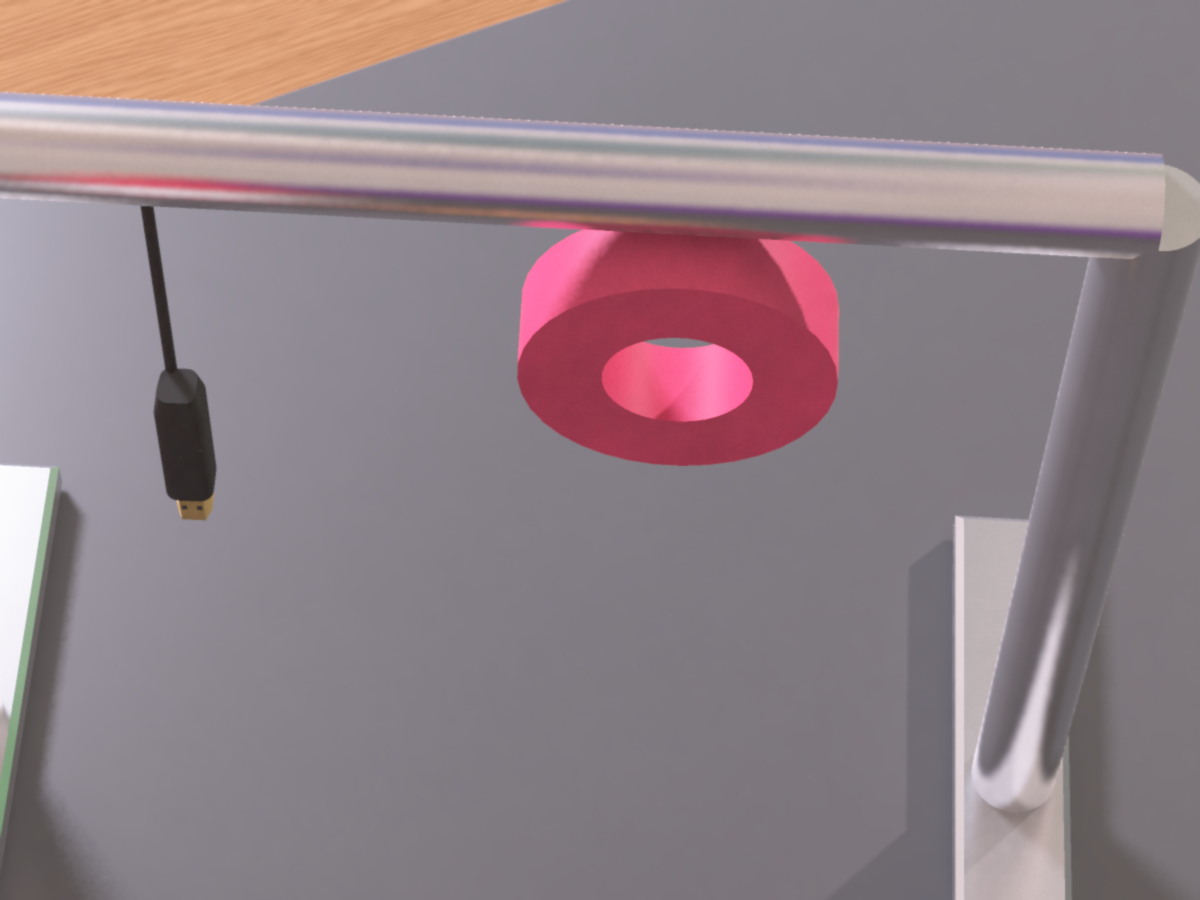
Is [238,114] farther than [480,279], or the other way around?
[480,279]

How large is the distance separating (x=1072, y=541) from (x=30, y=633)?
0.30 m

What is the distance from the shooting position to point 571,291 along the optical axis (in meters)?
0.74

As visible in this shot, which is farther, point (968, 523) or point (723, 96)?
point (723, 96)

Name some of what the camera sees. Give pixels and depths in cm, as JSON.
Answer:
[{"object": "plug", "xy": [186, 442], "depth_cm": 80.5}]

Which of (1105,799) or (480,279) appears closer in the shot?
(1105,799)

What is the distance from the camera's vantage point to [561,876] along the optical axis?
3.076 feet

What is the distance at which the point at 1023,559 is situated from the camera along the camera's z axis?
845mm

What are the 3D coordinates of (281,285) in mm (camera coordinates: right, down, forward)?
(-92, -48, 1036)

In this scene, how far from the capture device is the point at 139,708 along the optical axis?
962 mm

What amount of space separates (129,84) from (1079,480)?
1.33 meters

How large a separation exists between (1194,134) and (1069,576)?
277 mm

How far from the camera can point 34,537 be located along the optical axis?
3.201 feet

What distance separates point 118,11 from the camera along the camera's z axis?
209.0cm

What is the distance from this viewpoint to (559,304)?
74.1cm

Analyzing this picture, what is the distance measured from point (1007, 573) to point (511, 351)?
15.8 cm

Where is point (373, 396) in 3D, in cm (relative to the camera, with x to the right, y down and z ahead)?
(-6.4, -1.5, 101.6)

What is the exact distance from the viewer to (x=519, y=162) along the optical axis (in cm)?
72.0
